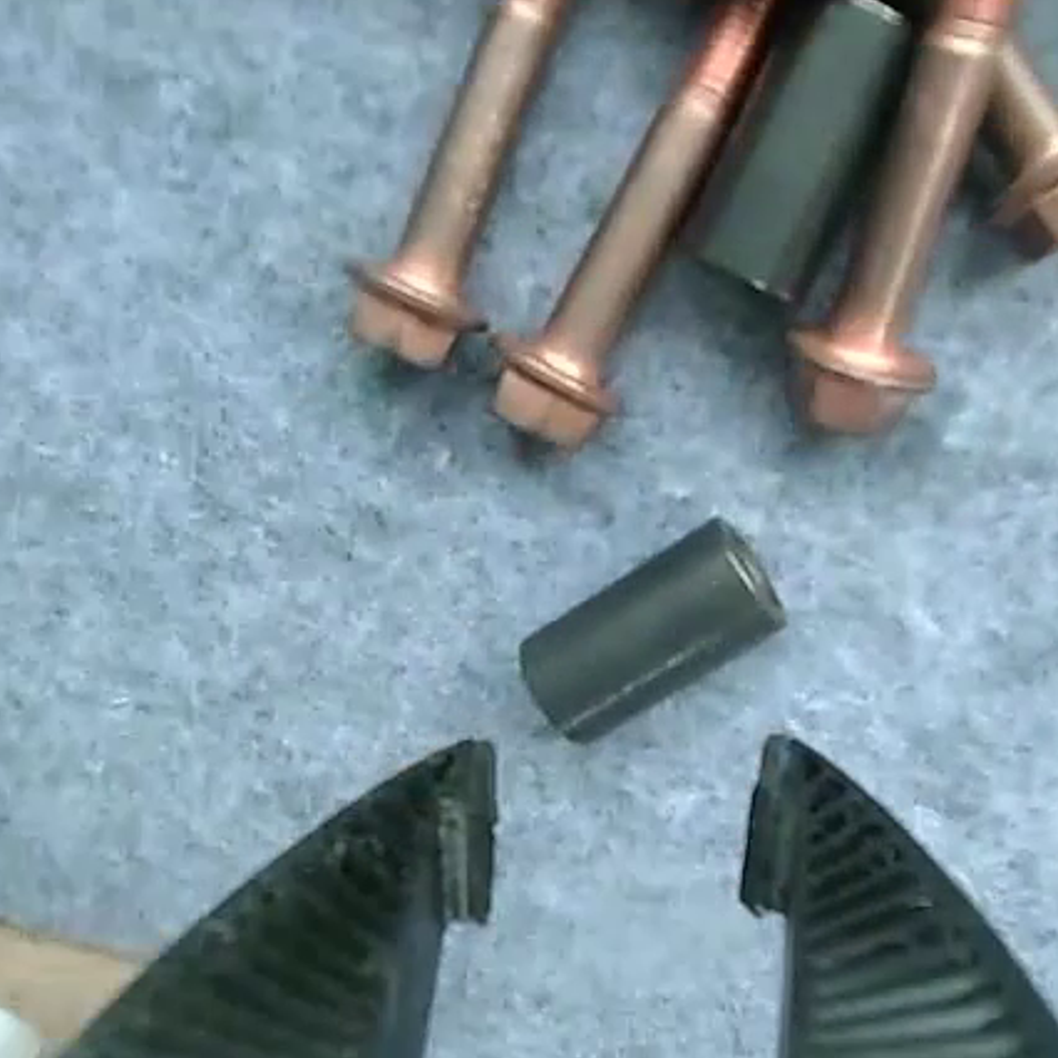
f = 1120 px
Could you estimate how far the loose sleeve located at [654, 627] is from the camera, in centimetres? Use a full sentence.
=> Along the camera's viewing axis, the loose sleeve located at [654, 627] is 15.0 cm out.
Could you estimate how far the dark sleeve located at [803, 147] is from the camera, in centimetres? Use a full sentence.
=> The dark sleeve located at [803, 147] has a depth from the camera of 13.2 cm.
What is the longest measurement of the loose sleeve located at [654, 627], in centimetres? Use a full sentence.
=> Judging from the image, the loose sleeve located at [654, 627] is about 3.6 cm long.
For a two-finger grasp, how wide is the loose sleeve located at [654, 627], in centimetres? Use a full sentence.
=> A grasp on the loose sleeve located at [654, 627] requires a jaw opening of about 1.7 cm.
